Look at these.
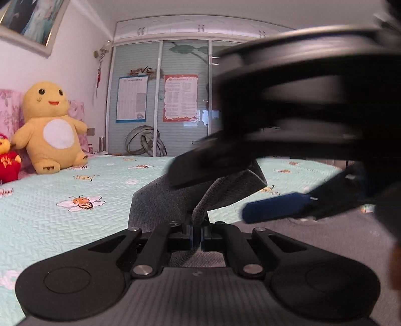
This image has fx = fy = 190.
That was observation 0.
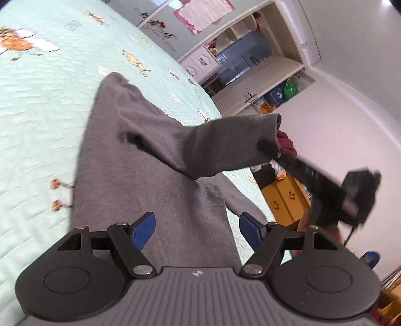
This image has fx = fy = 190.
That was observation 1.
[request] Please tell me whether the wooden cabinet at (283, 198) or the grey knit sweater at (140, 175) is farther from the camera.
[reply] The wooden cabinet
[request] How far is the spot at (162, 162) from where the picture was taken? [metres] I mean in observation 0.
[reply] Approximately 1.14 m
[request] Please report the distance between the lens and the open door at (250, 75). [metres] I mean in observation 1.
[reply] Approximately 2.85 m
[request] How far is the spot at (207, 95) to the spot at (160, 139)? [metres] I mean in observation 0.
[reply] Approximately 0.79 m
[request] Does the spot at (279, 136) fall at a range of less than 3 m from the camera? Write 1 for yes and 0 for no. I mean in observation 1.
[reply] 1
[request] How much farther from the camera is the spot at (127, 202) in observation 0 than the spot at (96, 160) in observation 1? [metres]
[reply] 0.28 m
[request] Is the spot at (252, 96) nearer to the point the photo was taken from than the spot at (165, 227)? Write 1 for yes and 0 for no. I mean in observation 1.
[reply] 0
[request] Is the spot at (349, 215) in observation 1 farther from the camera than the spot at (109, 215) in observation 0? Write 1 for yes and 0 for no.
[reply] 0
